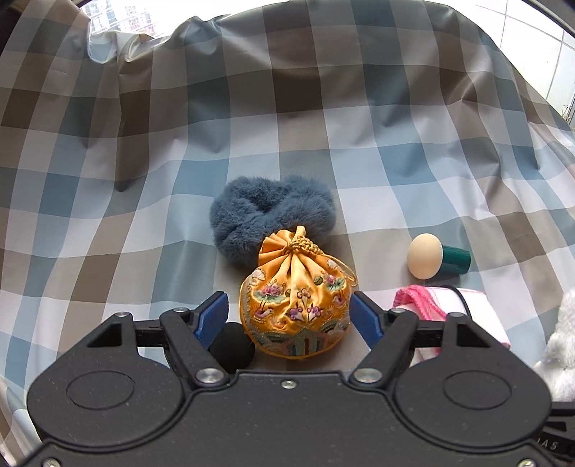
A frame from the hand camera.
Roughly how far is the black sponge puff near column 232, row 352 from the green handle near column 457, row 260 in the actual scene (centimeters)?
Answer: 19.1
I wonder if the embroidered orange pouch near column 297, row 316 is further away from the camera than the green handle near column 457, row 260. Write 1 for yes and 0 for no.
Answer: 0
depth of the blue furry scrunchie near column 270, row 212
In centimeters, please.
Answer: 22.3
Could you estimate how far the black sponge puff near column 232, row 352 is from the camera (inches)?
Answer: 6.6
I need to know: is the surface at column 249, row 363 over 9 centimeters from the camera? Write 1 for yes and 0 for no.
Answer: 1
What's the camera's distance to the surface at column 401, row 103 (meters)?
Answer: 0.314
